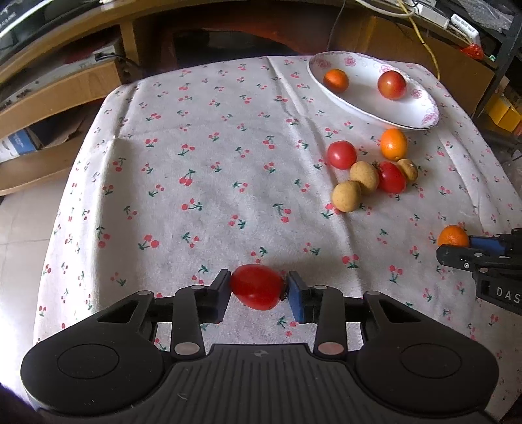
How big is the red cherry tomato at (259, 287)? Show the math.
Actual size ≈ 3.0 cm
Edge pixels: (231, 276), (280, 295)
Apparent size = √((280 - 231)² + (295 - 276)²) = 53 px
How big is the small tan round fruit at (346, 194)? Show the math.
Actual size ≈ 2.5 cm
Edge pixels: (346, 181), (346, 212)
Apparent size = 212 - 181 = 31 px
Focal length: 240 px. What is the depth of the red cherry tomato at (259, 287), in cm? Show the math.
Distance from the camera = focal length · actual size / apparent size = 240 · 3.0 / 53 = 13.6 cm
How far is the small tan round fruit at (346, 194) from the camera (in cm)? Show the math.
Distance from the camera = focal length · actual size / apparent size = 240 · 2.5 / 31 = 19.4 cm
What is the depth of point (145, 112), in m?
0.25
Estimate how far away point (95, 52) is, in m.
0.24
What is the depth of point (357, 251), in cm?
18.2
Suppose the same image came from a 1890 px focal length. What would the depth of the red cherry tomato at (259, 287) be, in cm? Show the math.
Distance from the camera = focal length · actual size / apparent size = 1890 · 3.0 / 53 = 107.0 cm
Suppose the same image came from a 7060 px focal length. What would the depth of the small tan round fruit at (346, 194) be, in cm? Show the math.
Distance from the camera = focal length · actual size / apparent size = 7060 · 2.5 / 31 = 569.4 cm
